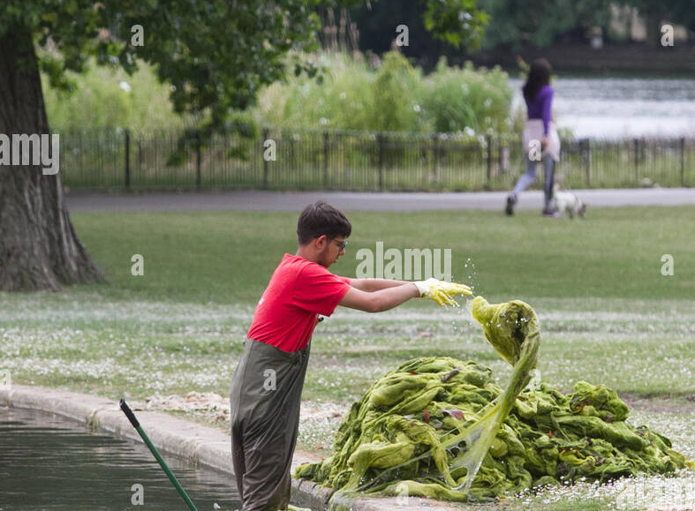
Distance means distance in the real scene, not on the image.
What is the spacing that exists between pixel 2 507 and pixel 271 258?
42.0ft

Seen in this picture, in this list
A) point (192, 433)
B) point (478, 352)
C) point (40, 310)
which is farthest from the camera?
point (40, 310)

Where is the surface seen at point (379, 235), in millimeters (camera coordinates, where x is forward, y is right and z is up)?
(22765, 396, 253)

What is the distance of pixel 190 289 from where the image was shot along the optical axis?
731 inches

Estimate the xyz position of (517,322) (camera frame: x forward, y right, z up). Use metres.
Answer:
(8.65, 0.81, -0.32)

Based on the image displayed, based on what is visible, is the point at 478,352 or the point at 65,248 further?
the point at 65,248

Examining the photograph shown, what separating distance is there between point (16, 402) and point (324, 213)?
4.17 meters

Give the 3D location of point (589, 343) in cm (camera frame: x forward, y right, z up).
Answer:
(1429, 190, -69)

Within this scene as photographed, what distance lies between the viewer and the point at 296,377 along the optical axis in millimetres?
8374

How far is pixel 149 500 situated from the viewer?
28.9 ft

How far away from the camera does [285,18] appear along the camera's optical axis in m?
19.7

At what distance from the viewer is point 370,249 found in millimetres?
21028

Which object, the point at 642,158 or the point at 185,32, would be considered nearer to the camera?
the point at 185,32

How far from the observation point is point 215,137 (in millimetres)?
31686

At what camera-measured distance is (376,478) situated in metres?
8.67

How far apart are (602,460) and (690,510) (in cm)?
112

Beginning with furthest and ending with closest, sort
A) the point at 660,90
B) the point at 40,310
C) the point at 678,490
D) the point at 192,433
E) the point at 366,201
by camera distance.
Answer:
the point at 660,90 > the point at 366,201 > the point at 40,310 > the point at 192,433 > the point at 678,490

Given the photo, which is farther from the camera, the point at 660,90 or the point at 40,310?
the point at 660,90

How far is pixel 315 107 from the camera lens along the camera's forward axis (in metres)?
34.8

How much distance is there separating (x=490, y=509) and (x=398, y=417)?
83cm

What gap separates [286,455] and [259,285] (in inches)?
417

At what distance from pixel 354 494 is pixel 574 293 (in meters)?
10.3

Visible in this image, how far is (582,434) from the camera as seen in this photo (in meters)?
9.10
